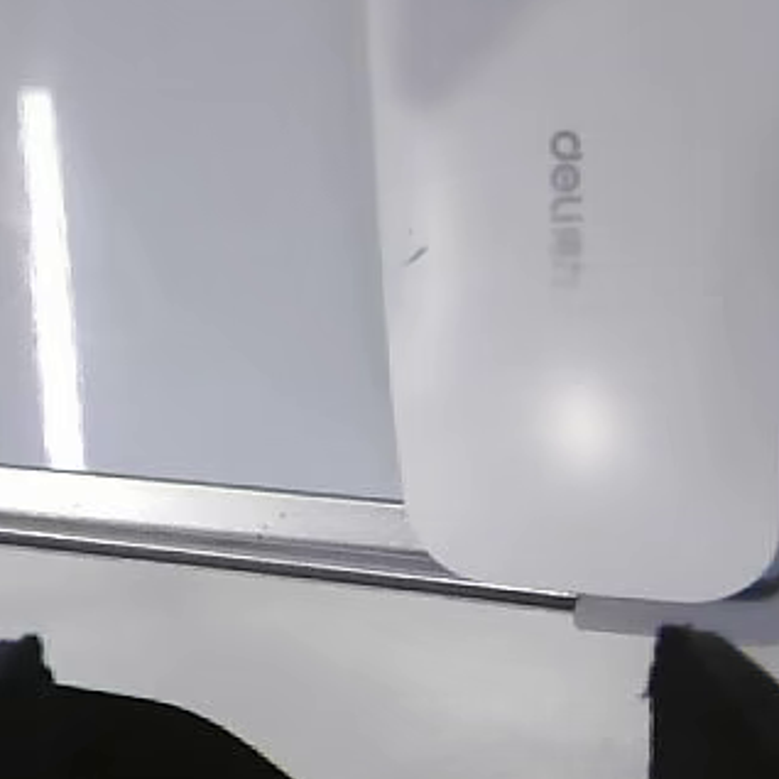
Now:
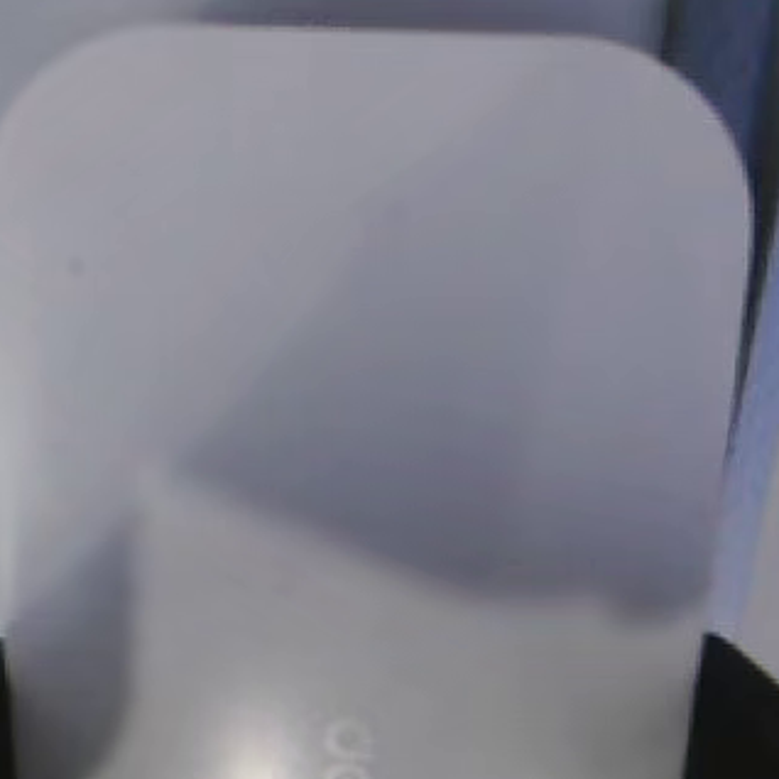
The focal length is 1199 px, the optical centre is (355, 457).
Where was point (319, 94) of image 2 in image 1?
out of view
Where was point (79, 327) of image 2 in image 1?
out of view
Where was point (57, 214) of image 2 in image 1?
out of view
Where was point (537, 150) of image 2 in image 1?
out of view
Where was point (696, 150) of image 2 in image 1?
out of view
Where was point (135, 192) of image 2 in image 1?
out of view
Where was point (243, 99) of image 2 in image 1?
out of view
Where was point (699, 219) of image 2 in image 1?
out of view
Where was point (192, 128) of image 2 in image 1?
out of view
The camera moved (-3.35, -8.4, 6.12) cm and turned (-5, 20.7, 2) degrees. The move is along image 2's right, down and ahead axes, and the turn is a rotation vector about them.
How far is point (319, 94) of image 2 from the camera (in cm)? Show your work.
Match in image 1: out of view, so can't triangulate
Depth by eye ≈ 9.2 cm
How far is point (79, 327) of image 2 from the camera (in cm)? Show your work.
Match in image 1: out of view, so can't triangulate
Depth by eye ≈ 9.7 cm
